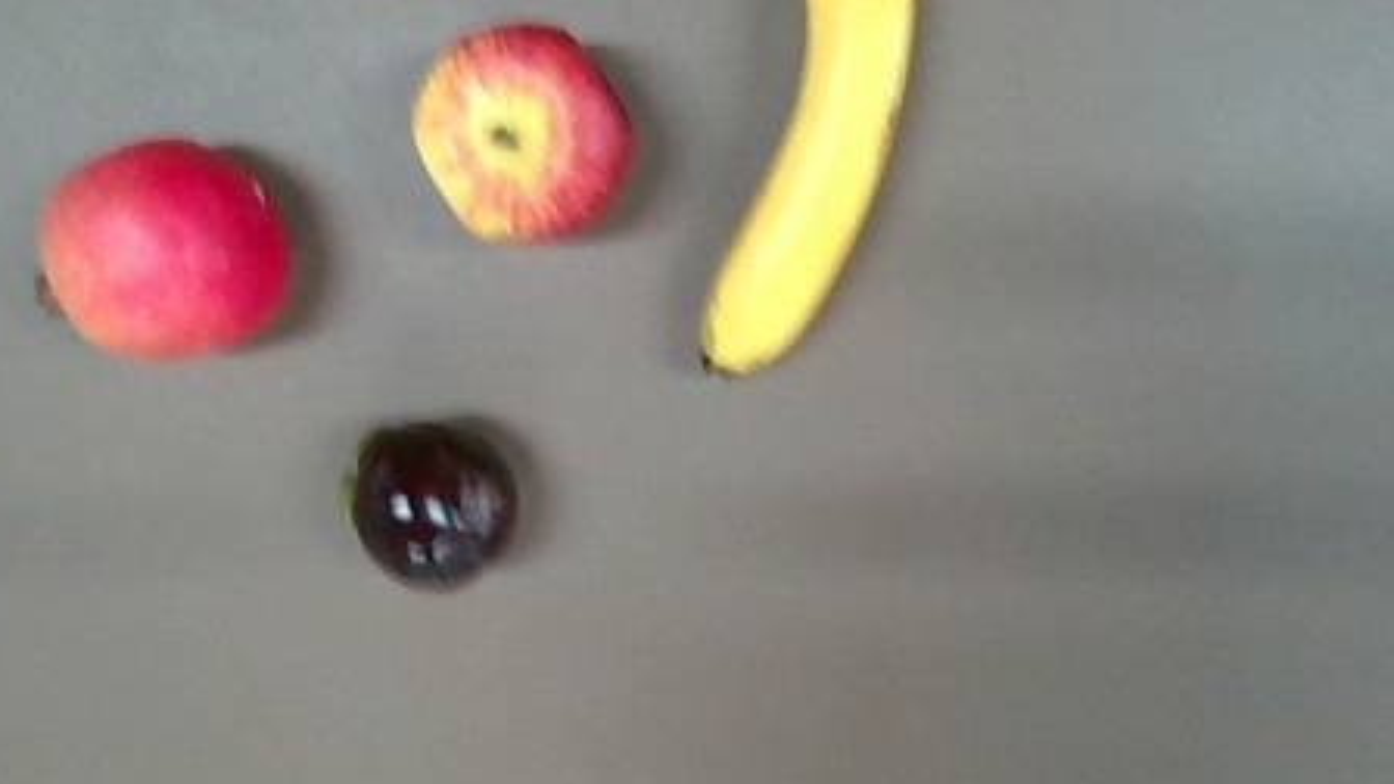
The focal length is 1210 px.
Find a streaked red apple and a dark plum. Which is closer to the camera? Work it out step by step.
Streaked red apple: pixel (518, 132), depth ~ 37.5 cm
Dark plum: pixel (430, 502), depth ~ 42.1 cm
Compare the depths: 37.5 < 42.1
Answer: streaked red apple
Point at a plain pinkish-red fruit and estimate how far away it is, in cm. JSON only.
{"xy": [163, 247], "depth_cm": 38.6}
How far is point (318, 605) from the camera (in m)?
0.49
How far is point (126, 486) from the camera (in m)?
0.48
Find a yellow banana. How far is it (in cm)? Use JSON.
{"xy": [823, 57], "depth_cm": 38.7}
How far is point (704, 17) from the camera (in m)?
0.42
